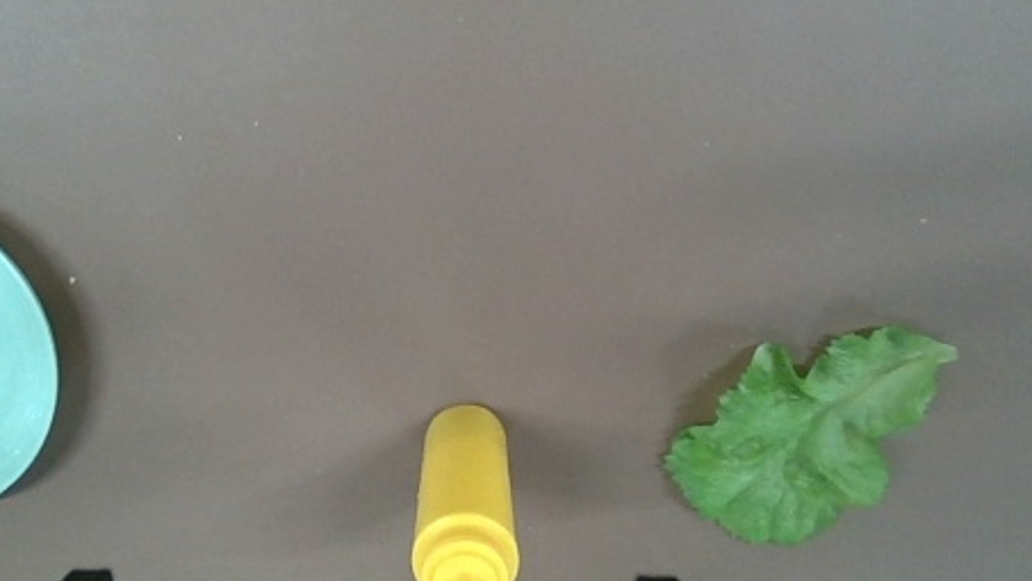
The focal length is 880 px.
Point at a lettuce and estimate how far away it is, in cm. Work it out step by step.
Location: (807, 438)
Opposite edges: (740, 538), (849, 333)
Size in pixels = √((849 − 740)² + (538 − 333)²) = 232 px
True size ≈ 13.8 cm
Depth = focal length × true size / size in pixels = 880 × 13.8 / 232 = 52.3 cm
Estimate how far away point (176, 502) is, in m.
0.537
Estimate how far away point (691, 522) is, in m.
0.531
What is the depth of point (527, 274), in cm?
49.4
